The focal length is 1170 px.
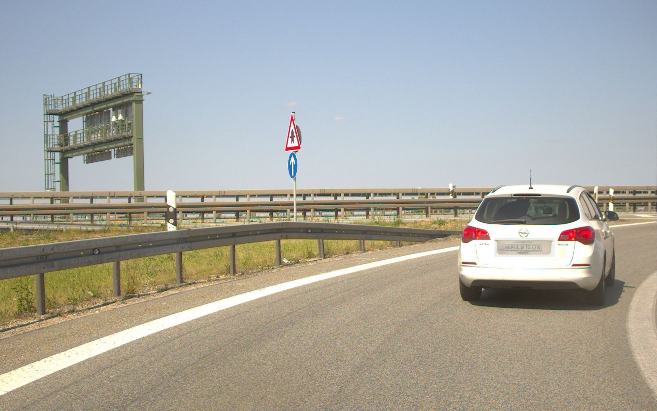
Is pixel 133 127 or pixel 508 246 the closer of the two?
pixel 508 246

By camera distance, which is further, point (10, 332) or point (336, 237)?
point (336, 237)

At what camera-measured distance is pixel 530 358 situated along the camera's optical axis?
1012 cm

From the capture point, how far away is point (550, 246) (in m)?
13.3

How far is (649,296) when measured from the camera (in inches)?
608

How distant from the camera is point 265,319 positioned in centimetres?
1212

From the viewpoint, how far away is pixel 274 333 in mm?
11100

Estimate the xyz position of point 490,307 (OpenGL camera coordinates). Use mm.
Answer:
(1931, -1239, -13766)

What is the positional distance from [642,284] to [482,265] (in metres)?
4.57

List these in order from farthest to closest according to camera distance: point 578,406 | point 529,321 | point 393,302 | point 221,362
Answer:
1. point 393,302
2. point 529,321
3. point 221,362
4. point 578,406

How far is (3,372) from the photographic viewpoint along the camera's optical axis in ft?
28.4

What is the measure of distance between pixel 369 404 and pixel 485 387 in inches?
47.0

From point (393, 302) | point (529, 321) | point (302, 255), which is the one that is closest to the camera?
point (529, 321)

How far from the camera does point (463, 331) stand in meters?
11.6

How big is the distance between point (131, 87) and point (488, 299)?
67.3 meters

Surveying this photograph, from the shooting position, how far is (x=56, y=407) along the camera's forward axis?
747cm

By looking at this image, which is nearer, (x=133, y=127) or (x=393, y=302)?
(x=393, y=302)

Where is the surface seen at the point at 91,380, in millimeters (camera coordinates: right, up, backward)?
(-1706, -1290, -8513)

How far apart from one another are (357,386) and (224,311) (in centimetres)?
436

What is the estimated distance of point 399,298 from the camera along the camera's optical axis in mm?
14478

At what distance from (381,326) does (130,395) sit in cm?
431

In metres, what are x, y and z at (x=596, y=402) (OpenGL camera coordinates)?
(1.89, -1.40, -8.20)

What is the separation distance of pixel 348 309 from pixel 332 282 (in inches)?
113
